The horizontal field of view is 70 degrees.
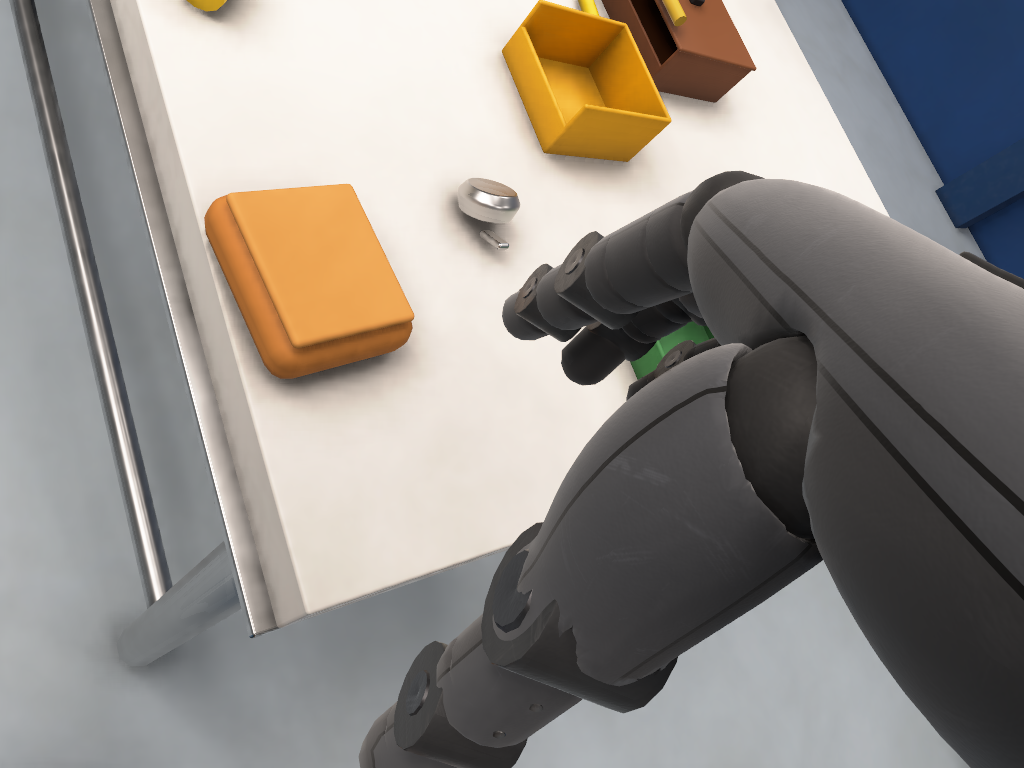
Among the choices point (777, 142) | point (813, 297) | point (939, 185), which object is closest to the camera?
point (813, 297)

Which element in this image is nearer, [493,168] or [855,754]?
[493,168]

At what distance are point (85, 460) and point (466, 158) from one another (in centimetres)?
75.7

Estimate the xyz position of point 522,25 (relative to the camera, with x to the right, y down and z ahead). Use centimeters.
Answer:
(0.8, -27.9, 57.3)

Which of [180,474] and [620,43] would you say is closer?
[620,43]

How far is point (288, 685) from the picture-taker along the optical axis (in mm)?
1013

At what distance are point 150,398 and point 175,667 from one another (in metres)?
0.374

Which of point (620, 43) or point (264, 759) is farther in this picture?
point (264, 759)

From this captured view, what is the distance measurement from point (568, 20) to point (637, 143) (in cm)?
11.0

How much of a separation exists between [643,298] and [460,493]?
0.879 ft

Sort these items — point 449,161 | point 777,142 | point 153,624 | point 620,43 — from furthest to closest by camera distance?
point 777,142 → point 153,624 → point 620,43 → point 449,161

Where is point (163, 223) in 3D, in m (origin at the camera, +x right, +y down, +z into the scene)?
(-0.199, -0.092, 0.421)

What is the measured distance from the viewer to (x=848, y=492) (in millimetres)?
70

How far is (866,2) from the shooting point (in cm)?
366.3

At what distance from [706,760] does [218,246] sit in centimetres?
135.6

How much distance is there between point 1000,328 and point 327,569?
0.323 m

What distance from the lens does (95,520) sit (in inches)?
37.87

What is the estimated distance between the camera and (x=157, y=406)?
1.063 meters

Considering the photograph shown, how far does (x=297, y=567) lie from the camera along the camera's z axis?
34.1cm

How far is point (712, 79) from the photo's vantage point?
73.0cm

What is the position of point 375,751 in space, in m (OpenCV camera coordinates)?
(-0.025, 0.069, 0.137)

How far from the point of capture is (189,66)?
419 millimetres

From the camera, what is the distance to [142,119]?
1.432ft
